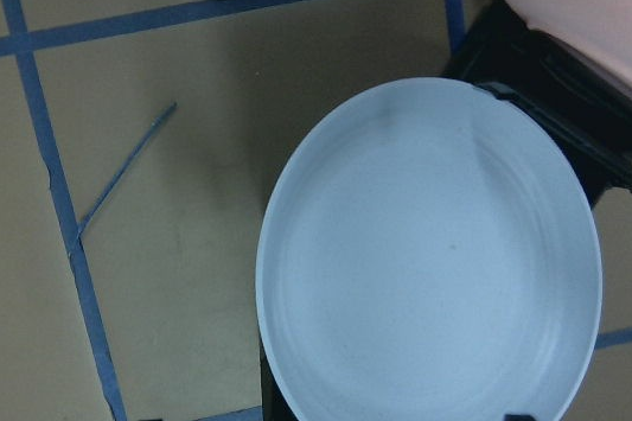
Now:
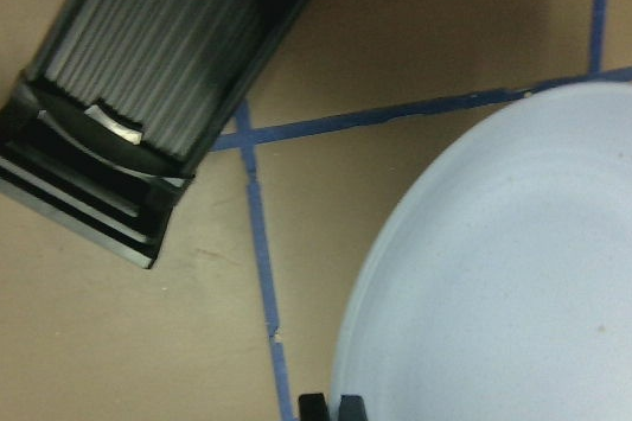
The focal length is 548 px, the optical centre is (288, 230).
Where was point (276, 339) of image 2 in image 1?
out of view
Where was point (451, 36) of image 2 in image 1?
out of view
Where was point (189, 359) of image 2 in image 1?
out of view
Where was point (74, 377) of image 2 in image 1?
out of view
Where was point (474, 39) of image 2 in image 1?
out of view
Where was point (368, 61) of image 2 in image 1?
out of view
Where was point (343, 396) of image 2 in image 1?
on the gripper
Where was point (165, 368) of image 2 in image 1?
out of view
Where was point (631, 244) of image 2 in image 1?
out of view
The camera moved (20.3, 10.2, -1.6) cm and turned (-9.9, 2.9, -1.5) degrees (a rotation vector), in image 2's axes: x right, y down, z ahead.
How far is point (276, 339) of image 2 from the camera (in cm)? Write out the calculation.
In image 1: out of view, so can't triangulate
Depth: about 41.5 cm
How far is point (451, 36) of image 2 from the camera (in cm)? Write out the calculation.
In image 1: out of view, so can't triangulate
Depth: about 35.3 cm
